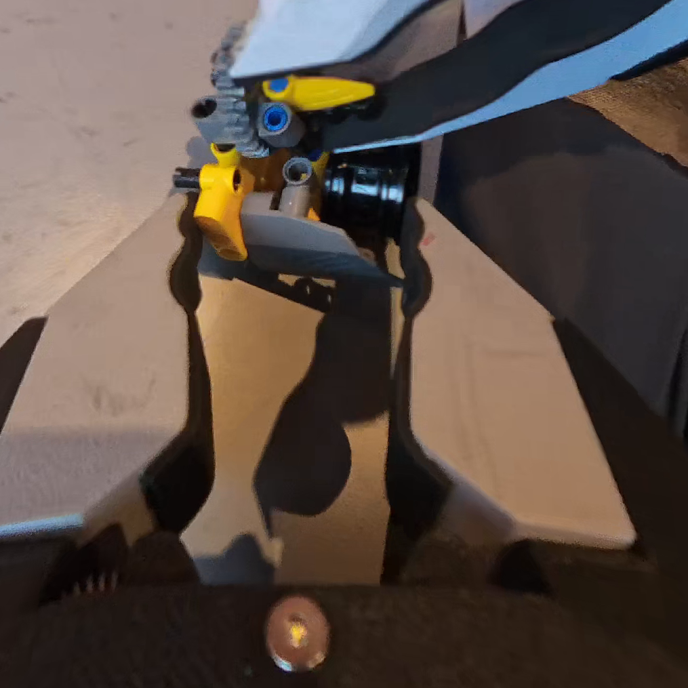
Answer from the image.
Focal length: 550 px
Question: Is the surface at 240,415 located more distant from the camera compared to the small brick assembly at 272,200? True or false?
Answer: True.

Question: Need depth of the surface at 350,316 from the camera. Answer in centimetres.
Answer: 16.3

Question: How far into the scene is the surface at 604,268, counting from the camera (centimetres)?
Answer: 32.9

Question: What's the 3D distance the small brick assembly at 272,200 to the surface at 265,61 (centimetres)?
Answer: 3.7

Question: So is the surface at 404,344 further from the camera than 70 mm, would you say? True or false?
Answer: True.

